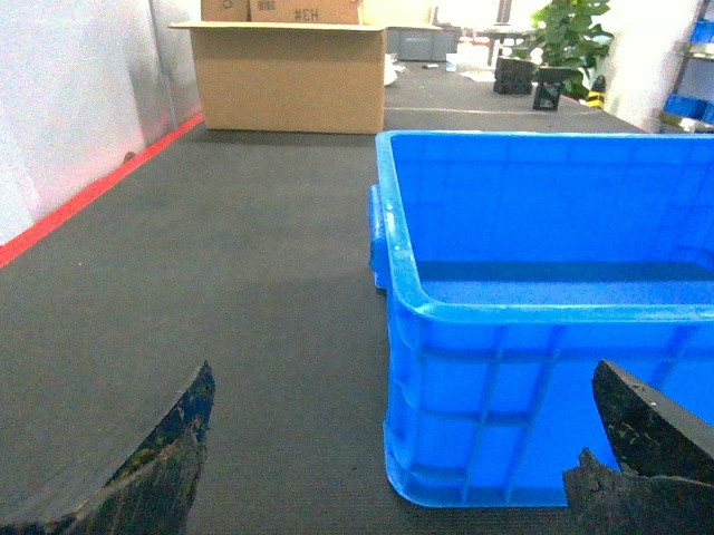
Where in the image can you see any box?
(536, 336)

Please report the distance between the lens and point (240, 151). Give it in cm.
Maybe 102.1 cm.

